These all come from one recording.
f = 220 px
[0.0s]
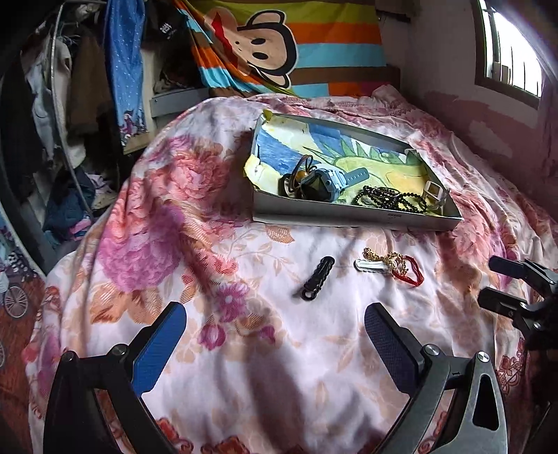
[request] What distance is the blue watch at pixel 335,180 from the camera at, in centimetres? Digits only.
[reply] 22.2
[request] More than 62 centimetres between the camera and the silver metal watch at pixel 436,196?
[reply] No
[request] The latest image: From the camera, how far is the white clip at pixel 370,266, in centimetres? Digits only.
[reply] 21.2
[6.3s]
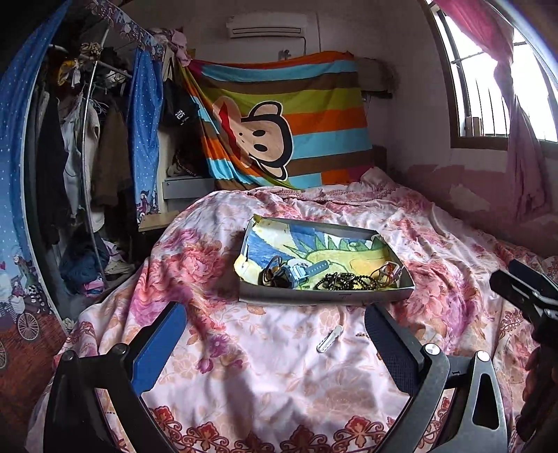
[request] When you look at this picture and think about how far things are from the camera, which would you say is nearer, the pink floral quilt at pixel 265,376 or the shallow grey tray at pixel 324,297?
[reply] pink floral quilt
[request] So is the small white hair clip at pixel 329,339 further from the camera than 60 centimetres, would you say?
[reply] No
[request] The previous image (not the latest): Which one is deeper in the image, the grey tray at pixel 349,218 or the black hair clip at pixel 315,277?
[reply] grey tray
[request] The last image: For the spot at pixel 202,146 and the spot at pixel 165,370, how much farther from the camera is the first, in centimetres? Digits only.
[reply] 114.8
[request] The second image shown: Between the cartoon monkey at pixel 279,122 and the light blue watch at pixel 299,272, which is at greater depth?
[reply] cartoon monkey
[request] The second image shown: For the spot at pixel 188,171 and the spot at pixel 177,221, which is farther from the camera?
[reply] spot at pixel 188,171
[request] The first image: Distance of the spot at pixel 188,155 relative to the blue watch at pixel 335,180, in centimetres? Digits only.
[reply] 27.3
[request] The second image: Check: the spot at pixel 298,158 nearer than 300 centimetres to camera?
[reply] Yes
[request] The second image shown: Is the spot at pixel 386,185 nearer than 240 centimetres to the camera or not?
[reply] Yes
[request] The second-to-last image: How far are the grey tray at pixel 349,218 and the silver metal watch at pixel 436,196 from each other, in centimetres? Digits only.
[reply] 19.0
